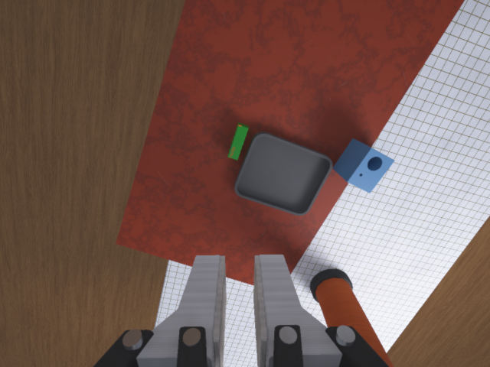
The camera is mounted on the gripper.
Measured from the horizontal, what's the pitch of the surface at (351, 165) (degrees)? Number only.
90
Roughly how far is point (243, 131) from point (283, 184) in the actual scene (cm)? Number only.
12.8
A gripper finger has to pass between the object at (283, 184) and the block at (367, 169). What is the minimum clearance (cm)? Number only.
0.9
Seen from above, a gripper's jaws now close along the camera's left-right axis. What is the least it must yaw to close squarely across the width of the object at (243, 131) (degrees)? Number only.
24
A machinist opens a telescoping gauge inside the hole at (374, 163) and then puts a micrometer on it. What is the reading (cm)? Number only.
2.3
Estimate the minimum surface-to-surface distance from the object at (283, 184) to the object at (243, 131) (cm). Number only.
1.3
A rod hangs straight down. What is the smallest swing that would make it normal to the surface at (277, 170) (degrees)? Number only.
0
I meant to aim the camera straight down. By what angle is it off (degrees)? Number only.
23
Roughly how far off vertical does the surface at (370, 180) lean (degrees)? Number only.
90
